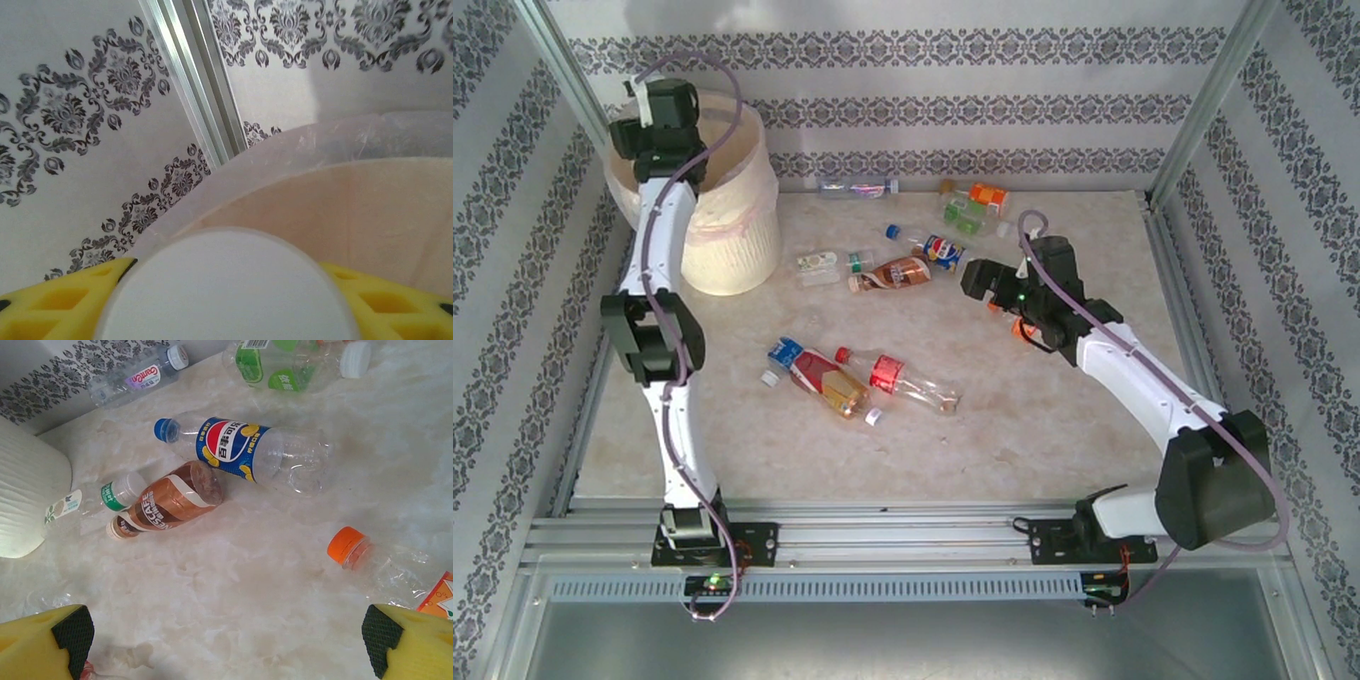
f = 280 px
the pale round-ended plastic bottle near (226, 276) less than 0.5 inches from the end effector fingertips
Reply YES or NO.
NO
Right or left: which way to slide the gripper toward the round cream bin near (340, 205)?
Right
How far forward along the gripper's pointing direction does the round cream bin near (340, 205) sit relative to the gripper's fingertips?
Approximately 2 inches
